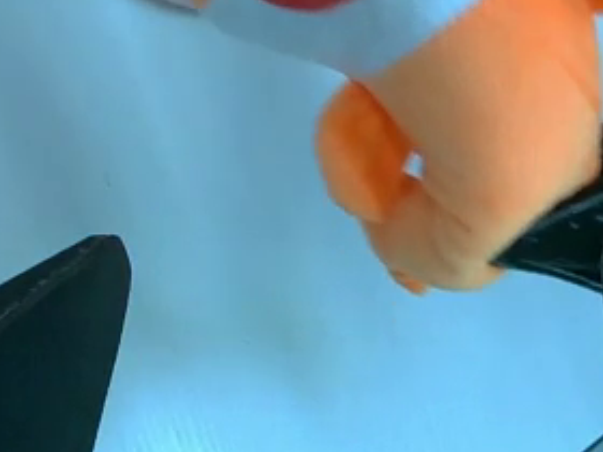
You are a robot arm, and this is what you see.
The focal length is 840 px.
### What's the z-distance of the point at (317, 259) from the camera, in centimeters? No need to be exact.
52 centimeters, roughly.

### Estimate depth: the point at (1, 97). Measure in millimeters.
I'd say 433 millimeters.

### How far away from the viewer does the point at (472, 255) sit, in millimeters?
About 253 millimeters from the camera.

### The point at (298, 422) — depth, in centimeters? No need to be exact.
48 centimeters.

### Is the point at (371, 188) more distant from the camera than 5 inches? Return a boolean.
True

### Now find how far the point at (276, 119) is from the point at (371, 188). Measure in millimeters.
Around 274 millimeters, point to point.

